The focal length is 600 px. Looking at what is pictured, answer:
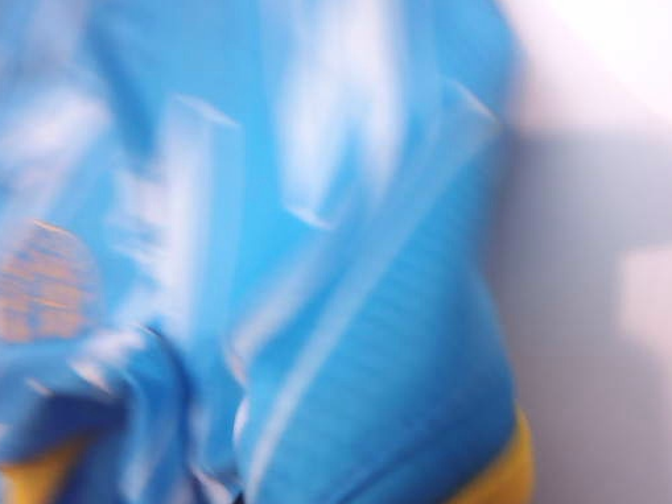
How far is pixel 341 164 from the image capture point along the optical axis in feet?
0.533

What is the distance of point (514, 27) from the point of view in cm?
15.1

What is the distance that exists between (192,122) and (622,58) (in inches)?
5.11

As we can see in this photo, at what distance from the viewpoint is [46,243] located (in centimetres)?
24.3

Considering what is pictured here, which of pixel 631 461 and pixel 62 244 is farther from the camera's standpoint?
pixel 62 244

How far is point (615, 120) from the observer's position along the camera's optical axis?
137mm

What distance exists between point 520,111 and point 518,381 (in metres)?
0.067

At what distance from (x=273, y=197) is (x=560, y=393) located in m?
0.095

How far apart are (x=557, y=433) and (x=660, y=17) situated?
0.321 ft

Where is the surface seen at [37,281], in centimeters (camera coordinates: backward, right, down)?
(-24.3, -11.8, 1.2)

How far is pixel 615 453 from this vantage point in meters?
0.132

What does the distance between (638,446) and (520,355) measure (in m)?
0.031

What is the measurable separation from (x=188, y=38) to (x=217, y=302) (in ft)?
0.296

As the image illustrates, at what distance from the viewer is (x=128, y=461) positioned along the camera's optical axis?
0.182 metres

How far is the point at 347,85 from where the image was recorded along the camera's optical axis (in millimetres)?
165

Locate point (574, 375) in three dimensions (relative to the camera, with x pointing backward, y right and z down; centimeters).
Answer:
(-13.7, 5.5, 2.8)

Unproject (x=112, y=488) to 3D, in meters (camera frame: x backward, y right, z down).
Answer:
(-0.181, -0.066, 0.070)

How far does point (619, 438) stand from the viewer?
13.2 centimetres

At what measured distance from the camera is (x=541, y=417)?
14.1 centimetres

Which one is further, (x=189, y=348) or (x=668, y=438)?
(x=189, y=348)

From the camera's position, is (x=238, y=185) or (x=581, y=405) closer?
(x=581, y=405)
